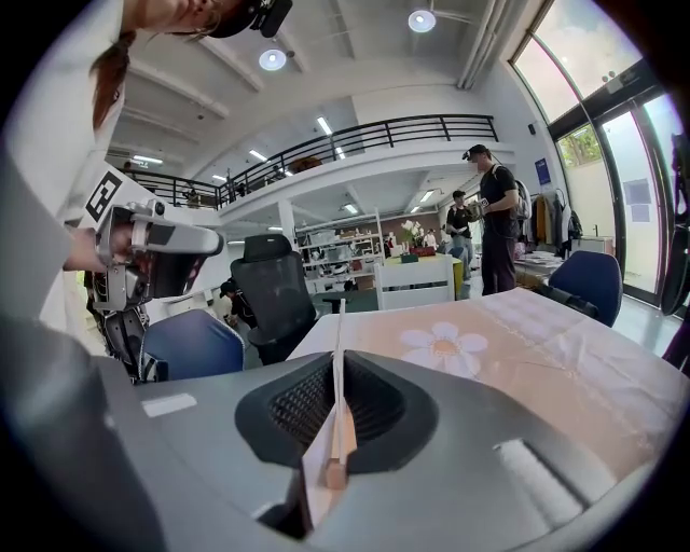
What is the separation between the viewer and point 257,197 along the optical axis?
3.568 meters

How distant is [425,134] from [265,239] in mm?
3879

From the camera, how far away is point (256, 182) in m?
3.953

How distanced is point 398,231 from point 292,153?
465.2cm

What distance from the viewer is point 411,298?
2.388 feet

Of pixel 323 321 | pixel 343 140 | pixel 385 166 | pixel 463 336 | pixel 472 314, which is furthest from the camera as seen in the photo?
pixel 343 140

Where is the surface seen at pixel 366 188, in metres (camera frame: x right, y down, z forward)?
(0.574, -2.287, 4.015)

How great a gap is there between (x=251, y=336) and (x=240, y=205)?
4.315m

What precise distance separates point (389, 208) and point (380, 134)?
331.4 cm

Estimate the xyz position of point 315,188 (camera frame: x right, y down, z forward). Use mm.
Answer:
(-626, -1851, 3239)

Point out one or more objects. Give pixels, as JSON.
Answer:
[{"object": "card", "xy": [340, 416]}]

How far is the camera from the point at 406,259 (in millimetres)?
1331

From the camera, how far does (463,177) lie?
358.6 centimetres

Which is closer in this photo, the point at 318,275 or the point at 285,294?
the point at 285,294

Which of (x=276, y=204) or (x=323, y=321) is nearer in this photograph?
(x=323, y=321)

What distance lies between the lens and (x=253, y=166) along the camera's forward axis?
3603mm

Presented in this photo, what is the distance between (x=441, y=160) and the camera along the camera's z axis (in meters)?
2.473

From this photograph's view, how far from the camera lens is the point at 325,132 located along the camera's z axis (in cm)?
411.7
